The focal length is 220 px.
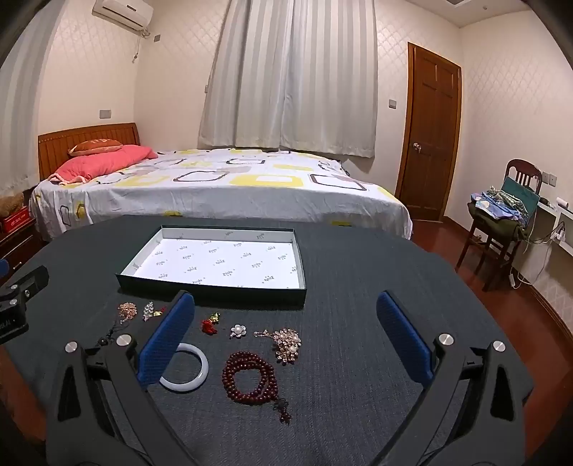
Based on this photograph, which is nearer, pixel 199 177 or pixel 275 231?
pixel 275 231

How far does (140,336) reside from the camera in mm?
64

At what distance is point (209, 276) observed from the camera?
0.37 metres

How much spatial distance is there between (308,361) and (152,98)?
2.57 metres

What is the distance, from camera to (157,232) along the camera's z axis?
1.495ft

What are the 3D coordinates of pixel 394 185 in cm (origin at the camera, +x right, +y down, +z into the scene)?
(114.5, -48.2, 210.1)

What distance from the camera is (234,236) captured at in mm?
494

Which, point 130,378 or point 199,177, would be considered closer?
point 130,378

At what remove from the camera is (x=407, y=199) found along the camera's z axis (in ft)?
6.98

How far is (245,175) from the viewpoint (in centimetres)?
85.9

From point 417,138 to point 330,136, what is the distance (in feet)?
3.18

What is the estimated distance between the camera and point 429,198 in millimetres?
2120

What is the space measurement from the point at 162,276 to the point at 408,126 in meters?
2.36

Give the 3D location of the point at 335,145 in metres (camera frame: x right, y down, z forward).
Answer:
(0.452, -0.780, 1.870)

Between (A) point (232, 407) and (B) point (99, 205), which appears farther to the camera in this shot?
(B) point (99, 205)

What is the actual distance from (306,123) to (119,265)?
1834mm

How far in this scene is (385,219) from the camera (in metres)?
0.70

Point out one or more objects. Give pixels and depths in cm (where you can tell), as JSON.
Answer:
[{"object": "brown door", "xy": [429, 136], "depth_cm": 181.8}, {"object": "dark red bead bracelet", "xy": [250, 376]}, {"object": "pearl brooch", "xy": [286, 344], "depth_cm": 24.5}, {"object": "small flower pin", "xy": [237, 330], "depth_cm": 26.8}, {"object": "bangle", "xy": [199, 373]}]
